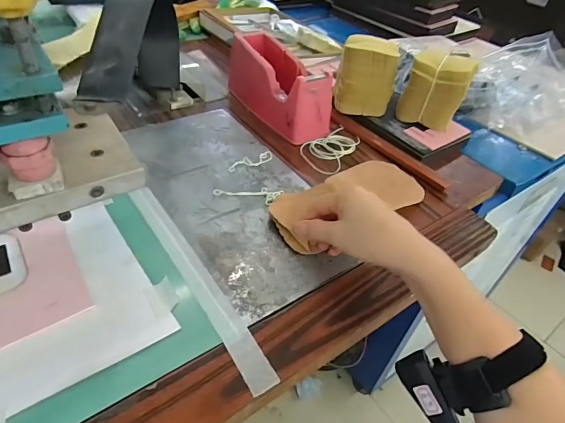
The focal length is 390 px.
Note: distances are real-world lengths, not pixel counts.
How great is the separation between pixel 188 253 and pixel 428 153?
349 millimetres

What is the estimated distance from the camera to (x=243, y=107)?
62.5cm

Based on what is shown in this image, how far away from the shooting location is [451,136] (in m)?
0.58

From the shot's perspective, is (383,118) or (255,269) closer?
(255,269)

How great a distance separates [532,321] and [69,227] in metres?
1.45

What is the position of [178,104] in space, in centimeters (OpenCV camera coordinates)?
(-16.1, -16.5, 60.6)

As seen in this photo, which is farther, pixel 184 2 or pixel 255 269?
pixel 184 2

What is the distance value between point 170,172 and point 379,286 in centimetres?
28.8

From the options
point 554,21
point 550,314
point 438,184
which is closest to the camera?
point 438,184

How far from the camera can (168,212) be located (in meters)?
0.44

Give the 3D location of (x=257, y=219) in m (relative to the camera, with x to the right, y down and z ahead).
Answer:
(-0.028, 0.009, 0.444)

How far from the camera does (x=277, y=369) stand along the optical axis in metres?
0.32

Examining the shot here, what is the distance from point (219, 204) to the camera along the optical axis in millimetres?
458

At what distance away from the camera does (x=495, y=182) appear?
0.55 meters

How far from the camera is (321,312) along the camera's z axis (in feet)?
1.19

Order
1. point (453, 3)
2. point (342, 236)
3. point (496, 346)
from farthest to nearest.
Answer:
point (453, 3), point (342, 236), point (496, 346)

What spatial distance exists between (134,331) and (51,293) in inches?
3.46

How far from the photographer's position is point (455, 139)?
0.57 meters

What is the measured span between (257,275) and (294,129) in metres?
0.25

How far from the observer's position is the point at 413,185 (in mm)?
498

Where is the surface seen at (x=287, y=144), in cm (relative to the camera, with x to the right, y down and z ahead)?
(0.7, -9.6, 56.3)

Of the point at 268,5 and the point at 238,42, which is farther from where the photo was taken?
the point at 268,5

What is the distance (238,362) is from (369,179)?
0.878 feet
